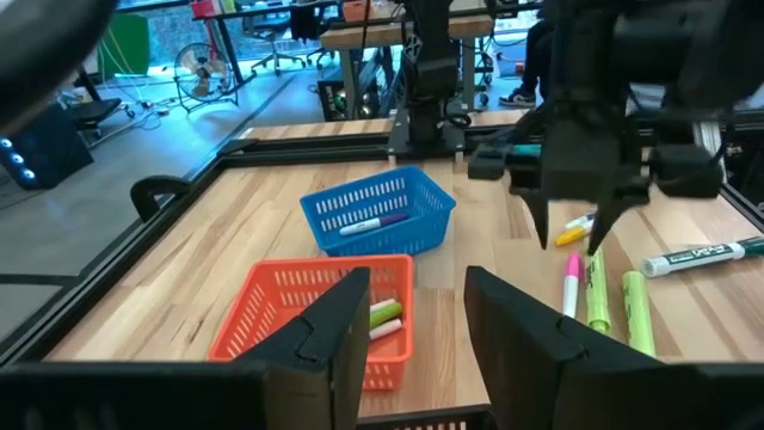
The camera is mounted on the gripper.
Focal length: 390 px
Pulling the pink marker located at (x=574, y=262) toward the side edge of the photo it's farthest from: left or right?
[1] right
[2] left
2
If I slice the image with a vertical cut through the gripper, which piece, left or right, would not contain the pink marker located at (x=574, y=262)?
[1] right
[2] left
2
